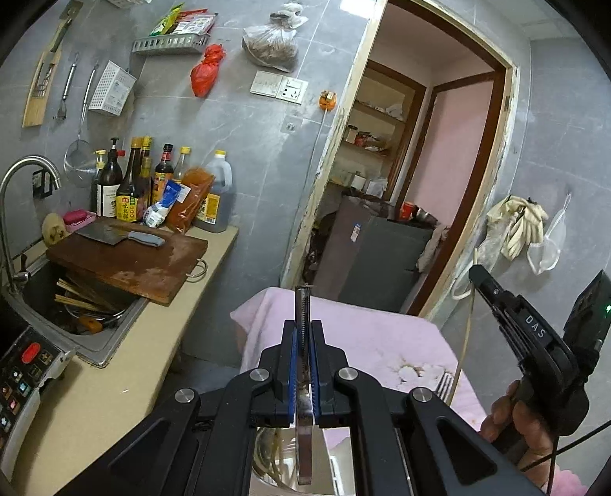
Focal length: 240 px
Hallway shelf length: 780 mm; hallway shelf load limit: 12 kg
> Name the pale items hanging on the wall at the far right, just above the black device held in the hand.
Gloves and a white bag
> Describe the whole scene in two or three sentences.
This is a kitchen with grey tiled walls, a beige counter with a sink, and a group of bottles standing in the corner. A table with a pink cover stands near an open doorway, and utensils and bags hang on the walls. A dark gripper reaches in from the bottom, and a hand holds another black device on the right.
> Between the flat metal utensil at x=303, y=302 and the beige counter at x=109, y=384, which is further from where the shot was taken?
the beige counter
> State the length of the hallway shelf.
The hallway shelf is 780 mm long.
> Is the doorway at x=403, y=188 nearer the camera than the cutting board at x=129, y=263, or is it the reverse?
the cutting board
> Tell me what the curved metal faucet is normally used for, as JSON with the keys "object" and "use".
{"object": "faucet", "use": "running water into the sink for washing and rinsing"}
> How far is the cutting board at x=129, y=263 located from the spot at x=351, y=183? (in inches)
74.3 inches
